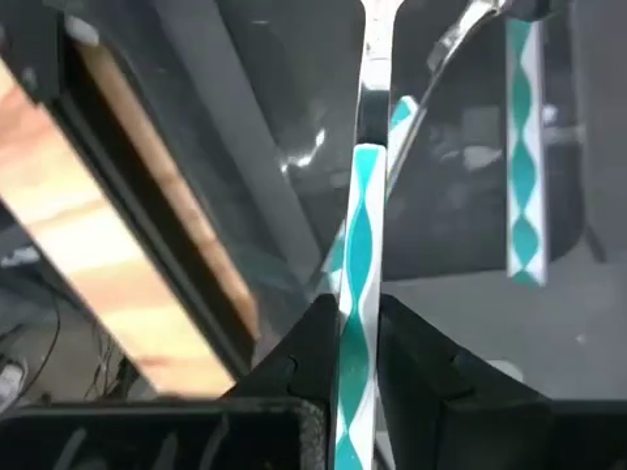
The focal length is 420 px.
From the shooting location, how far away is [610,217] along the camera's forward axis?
166mm

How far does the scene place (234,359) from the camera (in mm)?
270

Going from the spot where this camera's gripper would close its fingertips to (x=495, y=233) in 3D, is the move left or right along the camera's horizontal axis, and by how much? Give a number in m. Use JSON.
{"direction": "right", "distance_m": 0.070}

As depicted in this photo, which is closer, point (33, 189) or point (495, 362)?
point (495, 362)

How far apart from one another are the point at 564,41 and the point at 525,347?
0.146 metres

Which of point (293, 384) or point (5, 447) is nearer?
point (5, 447)

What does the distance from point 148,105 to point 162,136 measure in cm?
1.5

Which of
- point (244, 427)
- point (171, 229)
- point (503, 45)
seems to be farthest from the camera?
point (171, 229)

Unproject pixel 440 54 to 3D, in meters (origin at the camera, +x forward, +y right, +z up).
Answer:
(0.155, 0.047, 0.066)

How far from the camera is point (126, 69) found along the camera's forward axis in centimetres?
18.0

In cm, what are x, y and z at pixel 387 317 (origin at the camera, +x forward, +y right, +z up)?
(8.9, 1.6, -1.8)

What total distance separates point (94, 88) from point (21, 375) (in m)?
2.320

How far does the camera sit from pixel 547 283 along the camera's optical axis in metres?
0.191

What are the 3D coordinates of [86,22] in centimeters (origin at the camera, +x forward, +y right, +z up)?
(17.3, -9.3, 8.7)

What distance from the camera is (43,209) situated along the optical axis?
278 mm

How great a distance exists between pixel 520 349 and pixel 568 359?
0.023 m

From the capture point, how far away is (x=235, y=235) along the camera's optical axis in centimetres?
21.9

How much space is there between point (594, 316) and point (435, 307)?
0.236 ft

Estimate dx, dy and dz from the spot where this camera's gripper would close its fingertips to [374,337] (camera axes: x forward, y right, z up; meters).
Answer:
(-0.020, 0.002, -0.002)

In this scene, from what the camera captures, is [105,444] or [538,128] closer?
[105,444]

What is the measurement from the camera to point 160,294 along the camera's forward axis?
287 mm

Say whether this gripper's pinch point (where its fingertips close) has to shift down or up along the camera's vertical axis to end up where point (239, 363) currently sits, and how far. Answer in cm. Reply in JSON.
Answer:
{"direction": "down", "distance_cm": 6.3}

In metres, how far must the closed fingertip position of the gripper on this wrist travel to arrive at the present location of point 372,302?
0.020

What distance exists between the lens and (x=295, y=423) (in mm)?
35

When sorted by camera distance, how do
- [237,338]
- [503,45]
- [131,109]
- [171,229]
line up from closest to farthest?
[503,45] < [131,109] < [171,229] < [237,338]

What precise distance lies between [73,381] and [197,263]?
1.969 meters

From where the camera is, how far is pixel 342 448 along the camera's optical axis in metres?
0.084
